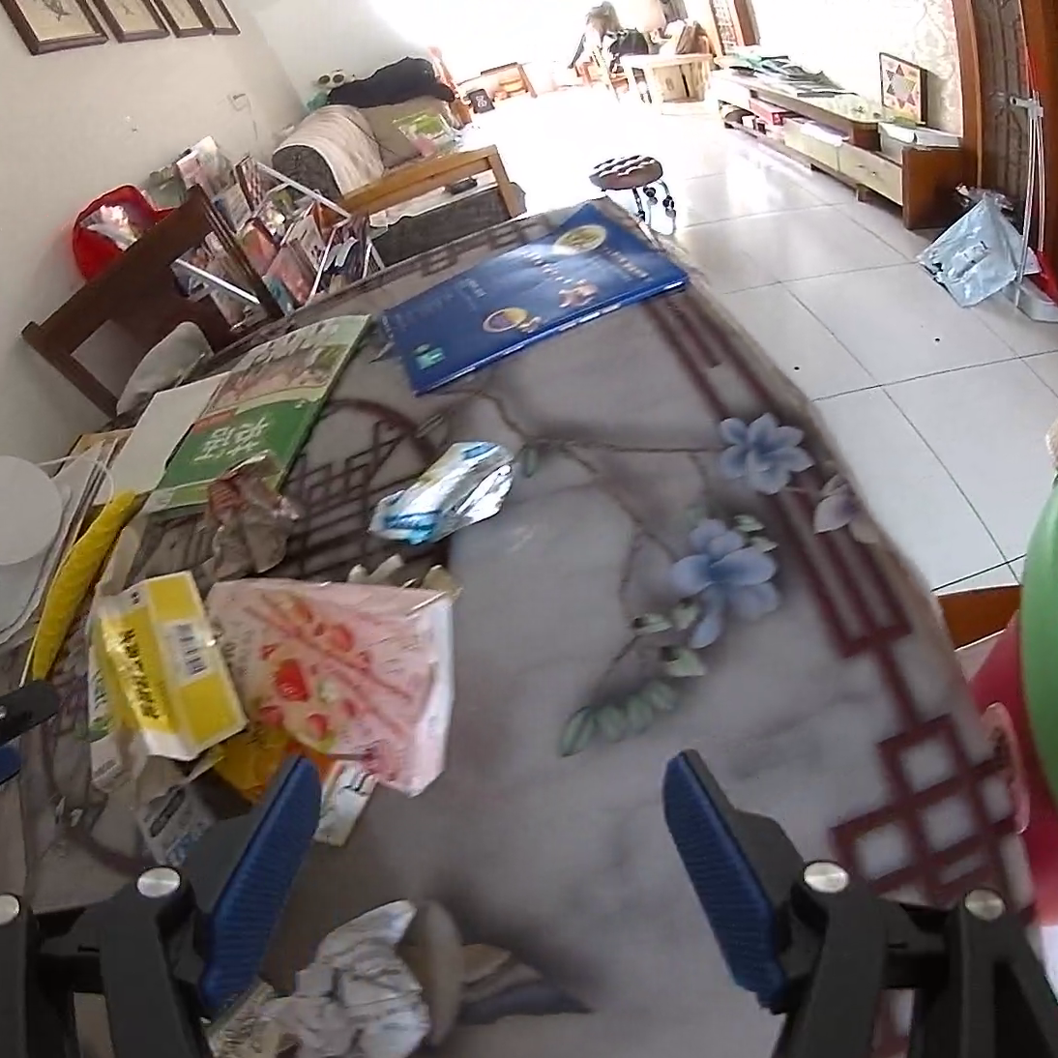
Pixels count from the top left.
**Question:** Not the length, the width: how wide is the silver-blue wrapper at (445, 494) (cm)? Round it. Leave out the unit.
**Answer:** 4

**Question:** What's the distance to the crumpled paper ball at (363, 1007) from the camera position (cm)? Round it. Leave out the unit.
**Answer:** 19

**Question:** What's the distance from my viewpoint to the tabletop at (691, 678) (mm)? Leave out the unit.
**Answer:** 265

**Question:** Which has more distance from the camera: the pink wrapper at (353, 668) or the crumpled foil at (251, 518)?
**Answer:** crumpled foil

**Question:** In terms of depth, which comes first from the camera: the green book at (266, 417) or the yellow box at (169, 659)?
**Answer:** yellow box

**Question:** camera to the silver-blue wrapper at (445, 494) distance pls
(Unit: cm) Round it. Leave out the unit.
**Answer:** 34

